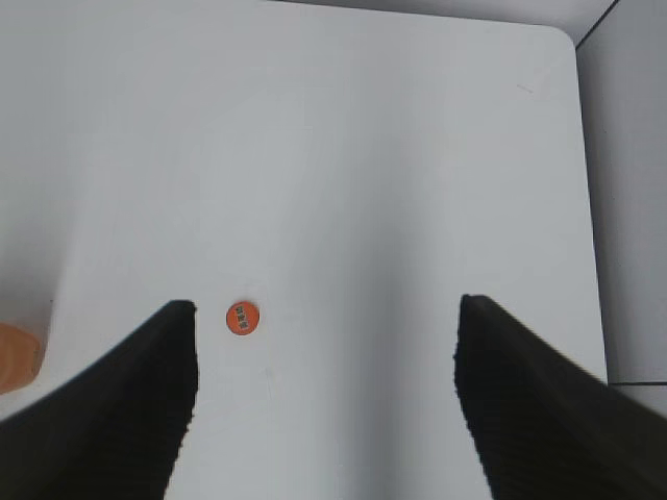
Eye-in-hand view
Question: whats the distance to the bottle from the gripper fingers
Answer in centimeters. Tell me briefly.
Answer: The bottle sits 40.2cm from the gripper's fingertips.

